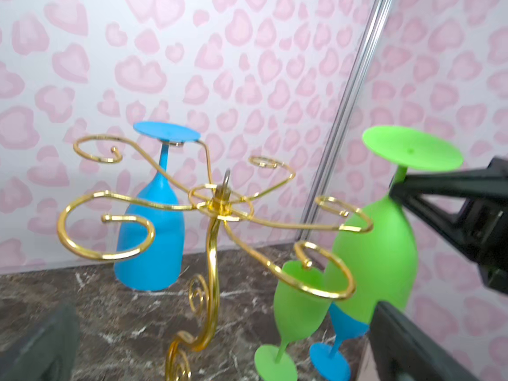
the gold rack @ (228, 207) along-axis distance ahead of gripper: 5.7 inches
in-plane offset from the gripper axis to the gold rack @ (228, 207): right by 0.3 inches, then down by 2.8 inches
